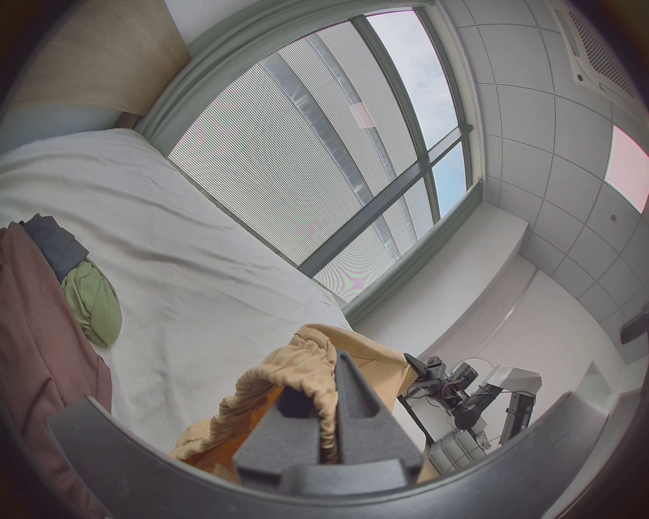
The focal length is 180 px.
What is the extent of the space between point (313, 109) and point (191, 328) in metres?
1.347

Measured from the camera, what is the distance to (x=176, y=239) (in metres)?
0.433

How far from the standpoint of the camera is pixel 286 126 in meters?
0.961

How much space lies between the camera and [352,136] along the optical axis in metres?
1.168

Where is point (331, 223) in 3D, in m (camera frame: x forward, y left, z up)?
(1.539, -0.067, 0.320)

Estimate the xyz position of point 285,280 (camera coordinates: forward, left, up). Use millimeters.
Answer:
(1009, 225, -124)

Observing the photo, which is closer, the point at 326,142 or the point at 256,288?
the point at 256,288

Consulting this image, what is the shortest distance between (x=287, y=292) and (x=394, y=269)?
4.622 ft

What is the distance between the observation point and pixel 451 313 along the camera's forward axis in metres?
1.674

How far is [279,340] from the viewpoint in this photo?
1.754ft

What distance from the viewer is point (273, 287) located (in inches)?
31.56

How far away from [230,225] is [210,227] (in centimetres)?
23.3

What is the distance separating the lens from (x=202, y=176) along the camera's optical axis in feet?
2.947

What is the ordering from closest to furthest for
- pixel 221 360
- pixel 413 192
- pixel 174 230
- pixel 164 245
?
pixel 221 360, pixel 164 245, pixel 174 230, pixel 413 192

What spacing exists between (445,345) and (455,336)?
201 mm

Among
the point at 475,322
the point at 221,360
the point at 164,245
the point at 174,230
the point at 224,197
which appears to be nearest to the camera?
the point at 221,360

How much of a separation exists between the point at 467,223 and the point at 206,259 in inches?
116.37

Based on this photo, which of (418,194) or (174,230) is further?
(418,194)

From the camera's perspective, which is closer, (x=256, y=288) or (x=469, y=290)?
(x=256, y=288)

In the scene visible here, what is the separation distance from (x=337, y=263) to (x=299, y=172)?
869mm

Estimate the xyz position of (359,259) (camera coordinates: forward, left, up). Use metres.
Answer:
(1.768, -0.363, 0.002)

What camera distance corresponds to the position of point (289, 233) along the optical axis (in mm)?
1410

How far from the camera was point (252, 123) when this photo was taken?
34.12 inches
